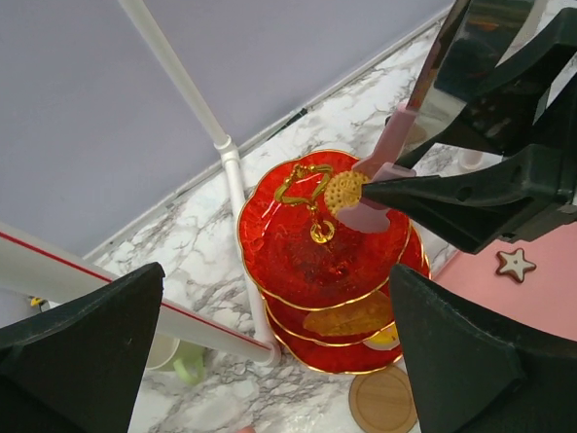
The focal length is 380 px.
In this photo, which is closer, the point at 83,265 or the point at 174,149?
the point at 83,265

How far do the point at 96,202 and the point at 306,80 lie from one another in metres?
0.434

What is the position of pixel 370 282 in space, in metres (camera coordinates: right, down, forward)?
(0.070, 0.057, 0.326)

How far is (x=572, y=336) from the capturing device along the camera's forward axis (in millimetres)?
467

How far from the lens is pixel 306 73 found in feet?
2.300

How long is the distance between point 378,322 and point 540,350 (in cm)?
34.7

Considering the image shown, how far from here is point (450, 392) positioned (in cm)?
9.1

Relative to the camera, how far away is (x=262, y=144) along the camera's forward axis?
730 mm

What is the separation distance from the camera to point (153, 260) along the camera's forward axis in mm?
678

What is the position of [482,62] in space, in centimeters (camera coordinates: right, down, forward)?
(7.4, -5.9, 14.5)

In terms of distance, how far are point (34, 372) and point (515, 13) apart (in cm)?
17.3

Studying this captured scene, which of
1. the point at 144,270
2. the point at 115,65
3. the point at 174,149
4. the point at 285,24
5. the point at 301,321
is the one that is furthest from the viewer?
the point at 174,149

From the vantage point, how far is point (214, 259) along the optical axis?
2.124 feet

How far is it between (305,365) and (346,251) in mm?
219

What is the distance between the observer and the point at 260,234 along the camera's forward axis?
1.231ft

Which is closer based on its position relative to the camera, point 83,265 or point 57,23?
point 83,265

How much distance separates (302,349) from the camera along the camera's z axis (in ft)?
1.674

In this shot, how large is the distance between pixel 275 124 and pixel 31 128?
399 millimetres

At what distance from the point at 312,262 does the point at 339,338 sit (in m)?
0.104

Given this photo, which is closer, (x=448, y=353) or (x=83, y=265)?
(x=448, y=353)

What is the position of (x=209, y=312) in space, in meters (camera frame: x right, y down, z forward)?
(-0.126, 0.154, 0.607)

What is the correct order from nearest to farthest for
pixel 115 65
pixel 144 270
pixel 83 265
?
pixel 144 270 < pixel 83 265 < pixel 115 65

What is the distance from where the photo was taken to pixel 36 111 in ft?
1.650
